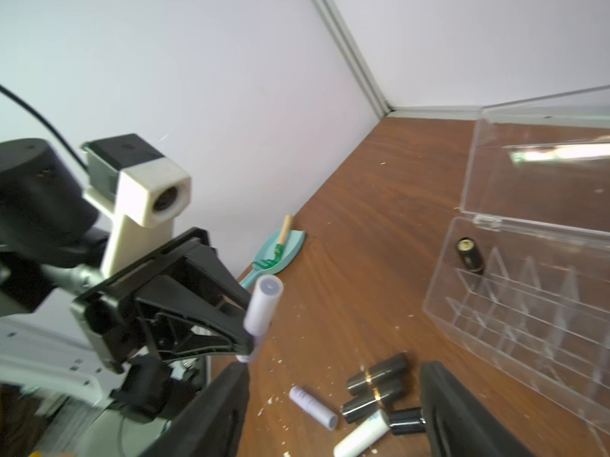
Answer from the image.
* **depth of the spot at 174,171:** 6.6 inches
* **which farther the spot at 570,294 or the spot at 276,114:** the spot at 276,114
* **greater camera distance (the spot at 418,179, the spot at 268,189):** the spot at 268,189
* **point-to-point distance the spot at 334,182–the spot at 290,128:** 7.2 inches
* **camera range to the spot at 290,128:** 27.3 inches
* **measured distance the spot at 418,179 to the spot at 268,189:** 15.9 inches
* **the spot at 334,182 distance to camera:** 26.8 inches
